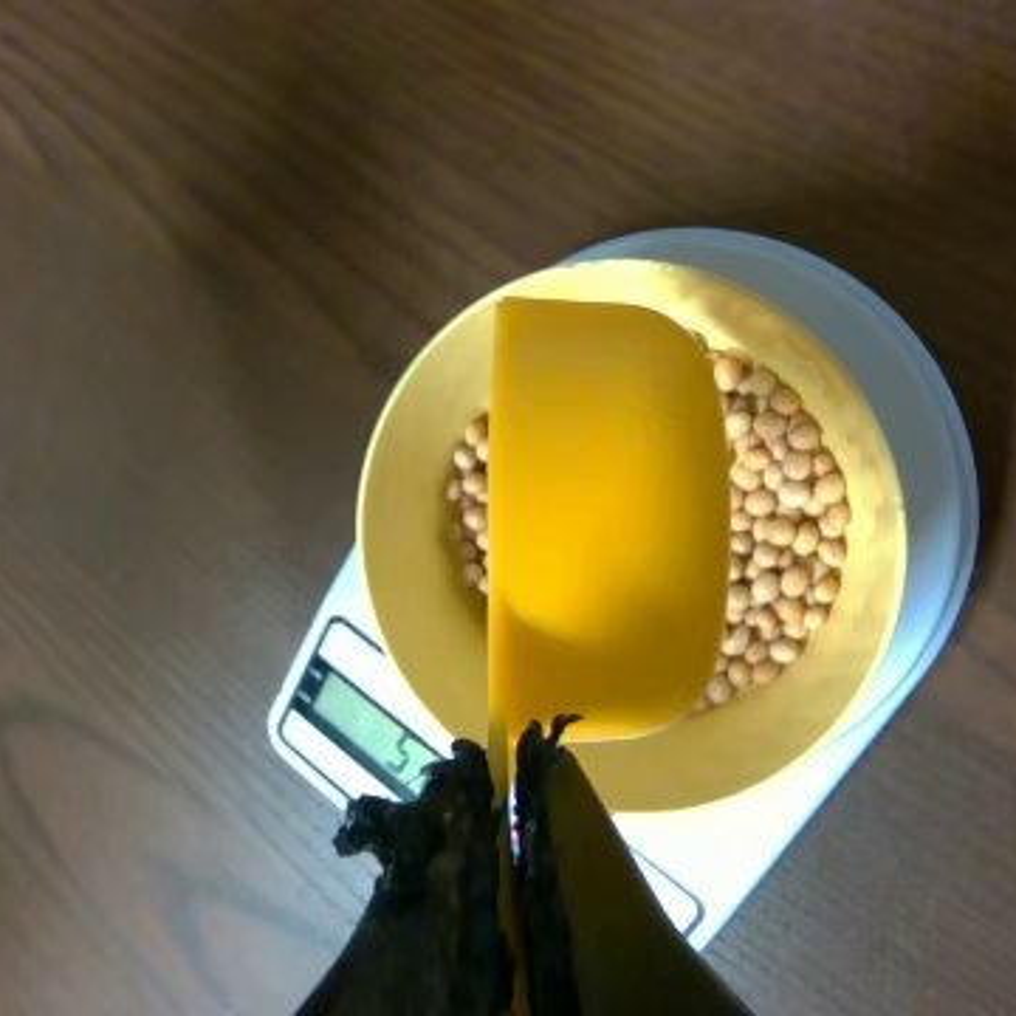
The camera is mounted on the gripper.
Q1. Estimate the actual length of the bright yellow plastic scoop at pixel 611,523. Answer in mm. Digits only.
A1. 57

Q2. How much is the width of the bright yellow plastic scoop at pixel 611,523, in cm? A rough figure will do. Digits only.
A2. 3

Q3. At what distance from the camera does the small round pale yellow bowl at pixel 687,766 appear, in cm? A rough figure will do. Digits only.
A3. 21

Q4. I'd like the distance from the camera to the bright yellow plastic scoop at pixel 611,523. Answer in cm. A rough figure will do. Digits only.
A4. 11

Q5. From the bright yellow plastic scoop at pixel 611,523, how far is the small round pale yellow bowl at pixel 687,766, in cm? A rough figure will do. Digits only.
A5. 11

